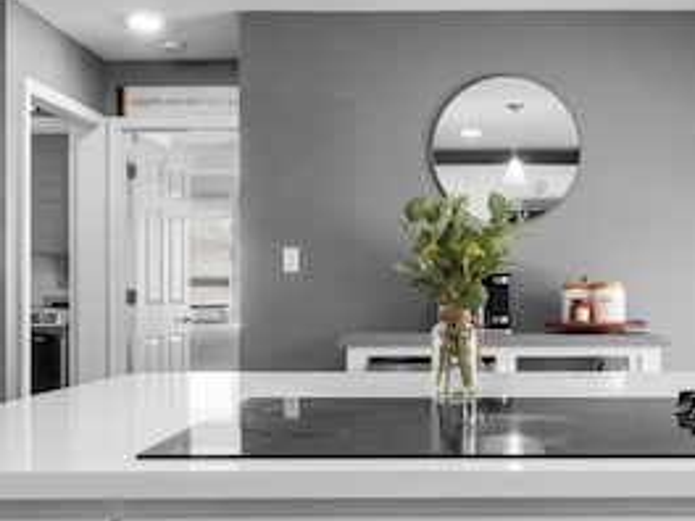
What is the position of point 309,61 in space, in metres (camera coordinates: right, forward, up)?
(-0.16, 4.68, 0.94)

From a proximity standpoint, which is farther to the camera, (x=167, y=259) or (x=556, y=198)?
(x=167, y=259)

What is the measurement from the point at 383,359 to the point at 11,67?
217cm

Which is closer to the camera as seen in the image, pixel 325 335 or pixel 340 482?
pixel 340 482

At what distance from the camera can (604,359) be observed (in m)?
3.98

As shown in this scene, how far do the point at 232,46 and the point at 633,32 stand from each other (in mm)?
2168

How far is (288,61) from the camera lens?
15.4 ft

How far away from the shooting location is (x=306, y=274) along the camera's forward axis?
4646 millimetres

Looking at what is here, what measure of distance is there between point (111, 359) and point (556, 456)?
487cm

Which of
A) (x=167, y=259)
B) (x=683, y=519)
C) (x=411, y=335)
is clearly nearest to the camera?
(x=683, y=519)

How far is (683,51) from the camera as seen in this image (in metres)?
4.37

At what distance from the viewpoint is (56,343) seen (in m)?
6.27

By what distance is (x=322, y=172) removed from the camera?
15.3 ft

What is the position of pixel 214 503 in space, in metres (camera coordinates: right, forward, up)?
(-0.14, 1.10, -0.27)

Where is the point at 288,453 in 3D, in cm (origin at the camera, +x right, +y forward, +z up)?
(-7, 115, -23)

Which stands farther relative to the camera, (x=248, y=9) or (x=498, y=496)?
(x=248, y=9)

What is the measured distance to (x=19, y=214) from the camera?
4.73 meters

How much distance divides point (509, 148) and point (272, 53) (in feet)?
3.96

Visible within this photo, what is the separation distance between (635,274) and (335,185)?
1.49 m

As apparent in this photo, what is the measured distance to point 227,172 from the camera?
760 centimetres

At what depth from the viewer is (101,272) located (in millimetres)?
5743

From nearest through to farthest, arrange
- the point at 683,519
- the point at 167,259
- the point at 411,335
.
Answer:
the point at 683,519 → the point at 411,335 → the point at 167,259

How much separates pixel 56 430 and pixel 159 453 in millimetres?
295
